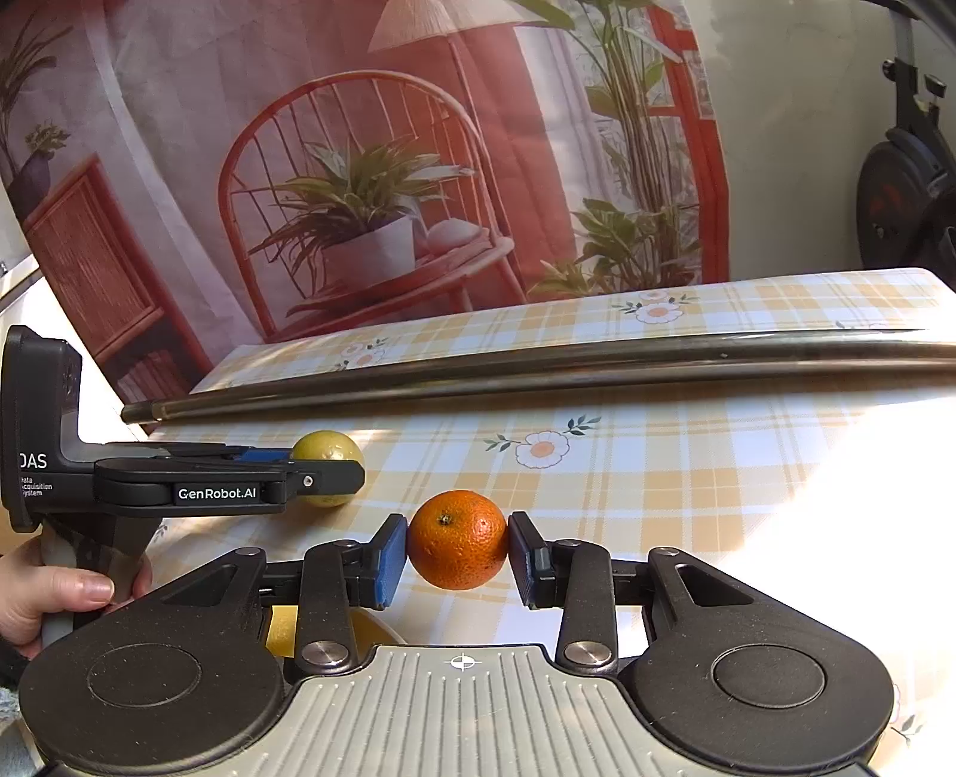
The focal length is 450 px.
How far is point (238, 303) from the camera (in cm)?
62.8
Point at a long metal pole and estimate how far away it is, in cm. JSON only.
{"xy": [818, 352], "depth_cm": 19.7}
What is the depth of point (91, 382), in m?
0.606
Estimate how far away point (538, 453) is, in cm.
25.1
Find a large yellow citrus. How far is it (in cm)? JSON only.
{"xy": [320, 446], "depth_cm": 24.8}
